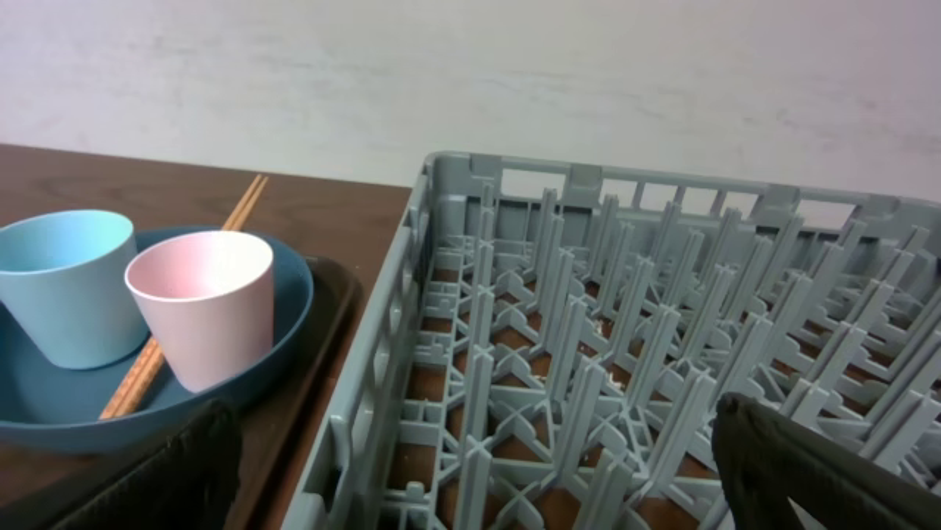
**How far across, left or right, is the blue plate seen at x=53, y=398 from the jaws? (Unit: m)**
Maybe 0.250 m left.

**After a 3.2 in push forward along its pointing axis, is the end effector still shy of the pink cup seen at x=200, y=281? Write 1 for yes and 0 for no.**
1

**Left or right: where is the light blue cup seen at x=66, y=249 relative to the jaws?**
Hmm, left.

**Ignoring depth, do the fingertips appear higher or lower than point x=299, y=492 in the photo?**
In the photo, the fingertips appear higher than point x=299, y=492.

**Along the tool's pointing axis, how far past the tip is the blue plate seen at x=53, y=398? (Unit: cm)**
Roughly 15.2 cm ahead of the tips.

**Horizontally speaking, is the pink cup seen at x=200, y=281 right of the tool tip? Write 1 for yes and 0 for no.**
0

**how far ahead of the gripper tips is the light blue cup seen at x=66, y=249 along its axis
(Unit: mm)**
Still 212 mm.

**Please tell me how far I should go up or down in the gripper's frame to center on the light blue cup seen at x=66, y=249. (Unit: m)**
The gripper should go 0.050 m down.

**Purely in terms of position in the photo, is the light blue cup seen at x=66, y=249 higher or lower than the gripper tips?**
In the photo, the light blue cup seen at x=66, y=249 appears higher than the gripper tips.

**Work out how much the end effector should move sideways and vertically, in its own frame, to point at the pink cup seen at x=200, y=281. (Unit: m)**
Move 0.172 m left and 0.067 m down.

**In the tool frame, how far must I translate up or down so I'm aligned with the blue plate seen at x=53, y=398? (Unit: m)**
Shift 0.122 m down.

